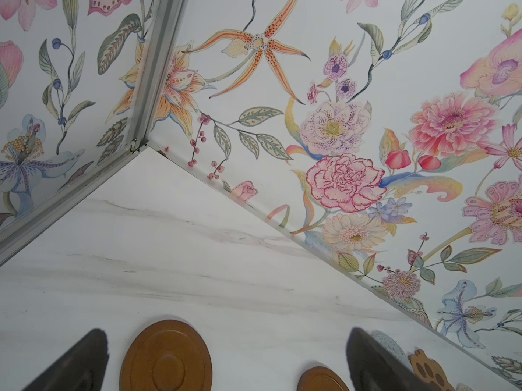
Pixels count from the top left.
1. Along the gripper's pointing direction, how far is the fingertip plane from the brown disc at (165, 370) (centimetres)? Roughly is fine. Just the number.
12
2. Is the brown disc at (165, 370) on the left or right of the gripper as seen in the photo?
left
